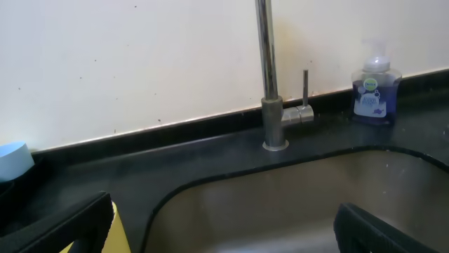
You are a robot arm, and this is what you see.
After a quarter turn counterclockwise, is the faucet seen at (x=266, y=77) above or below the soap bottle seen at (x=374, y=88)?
below
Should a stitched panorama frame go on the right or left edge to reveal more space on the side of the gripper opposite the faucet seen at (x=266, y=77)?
left
